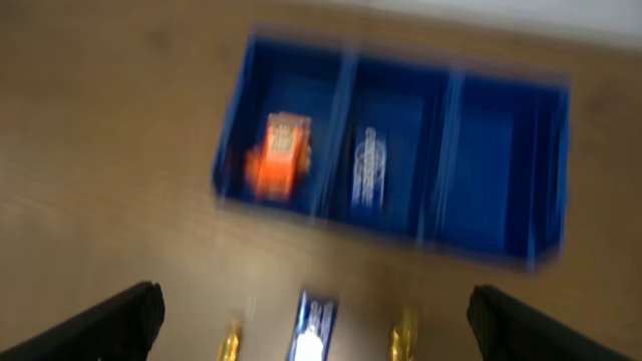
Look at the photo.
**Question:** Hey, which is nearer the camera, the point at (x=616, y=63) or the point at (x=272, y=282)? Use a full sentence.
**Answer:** Between the point at (x=616, y=63) and the point at (x=272, y=282), the one more in the foreground is the point at (x=272, y=282).

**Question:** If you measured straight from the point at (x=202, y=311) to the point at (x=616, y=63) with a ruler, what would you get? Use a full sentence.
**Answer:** The actual distance between the point at (x=202, y=311) and the point at (x=616, y=63) is close to 551 mm.

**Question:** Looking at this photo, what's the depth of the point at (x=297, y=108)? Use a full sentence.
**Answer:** The estimated depth of the point at (x=297, y=108) from the camera is 375 mm.

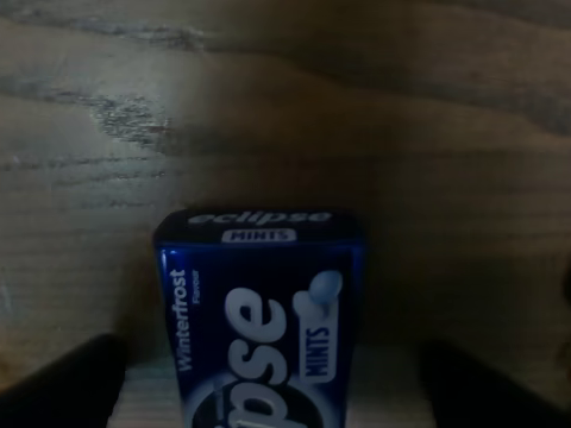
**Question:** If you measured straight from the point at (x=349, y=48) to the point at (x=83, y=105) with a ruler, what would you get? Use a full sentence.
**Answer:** The actual distance between the point at (x=349, y=48) and the point at (x=83, y=105) is close to 59 mm.

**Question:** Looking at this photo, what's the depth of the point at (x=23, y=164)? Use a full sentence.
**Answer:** The estimated depth of the point at (x=23, y=164) from the camera is 88 mm.

